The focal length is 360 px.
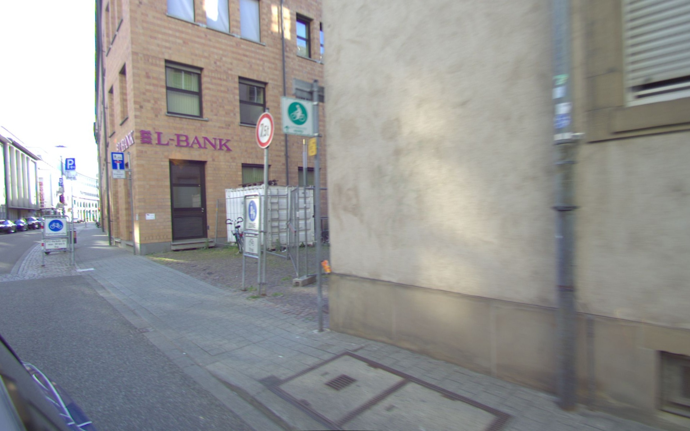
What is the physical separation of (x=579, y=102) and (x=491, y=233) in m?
1.10

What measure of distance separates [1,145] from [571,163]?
64.7m

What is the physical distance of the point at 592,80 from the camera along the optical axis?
2393 millimetres

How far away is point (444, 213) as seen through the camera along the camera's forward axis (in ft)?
10.7

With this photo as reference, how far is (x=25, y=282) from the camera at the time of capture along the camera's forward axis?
365 inches

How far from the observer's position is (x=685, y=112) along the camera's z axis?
6.75ft

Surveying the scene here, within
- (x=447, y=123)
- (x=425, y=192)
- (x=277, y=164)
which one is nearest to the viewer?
(x=447, y=123)

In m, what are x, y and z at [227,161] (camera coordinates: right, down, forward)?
(-4.79, -2.21, 15.34)

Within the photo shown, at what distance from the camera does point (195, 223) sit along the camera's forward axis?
1484cm

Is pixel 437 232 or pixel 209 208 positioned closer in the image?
pixel 437 232

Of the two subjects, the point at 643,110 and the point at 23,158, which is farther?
the point at 23,158

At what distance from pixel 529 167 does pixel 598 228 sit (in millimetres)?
608

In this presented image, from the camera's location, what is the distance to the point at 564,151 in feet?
8.34

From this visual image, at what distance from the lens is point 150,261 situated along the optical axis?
1231 centimetres

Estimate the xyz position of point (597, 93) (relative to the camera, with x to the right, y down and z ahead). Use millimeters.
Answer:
(1714, -778, 2381)

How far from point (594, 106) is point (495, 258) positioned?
4.11 feet

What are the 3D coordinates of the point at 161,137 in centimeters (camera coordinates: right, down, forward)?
(-680, -283, 1365)

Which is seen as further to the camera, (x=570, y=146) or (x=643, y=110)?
(x=570, y=146)

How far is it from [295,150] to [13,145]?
5312 cm

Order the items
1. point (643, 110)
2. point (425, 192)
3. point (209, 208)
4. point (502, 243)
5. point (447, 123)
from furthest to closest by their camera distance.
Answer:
point (209, 208), point (425, 192), point (447, 123), point (502, 243), point (643, 110)

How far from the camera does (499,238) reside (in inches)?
114

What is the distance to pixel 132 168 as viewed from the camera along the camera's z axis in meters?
13.6

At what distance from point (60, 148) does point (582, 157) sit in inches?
825
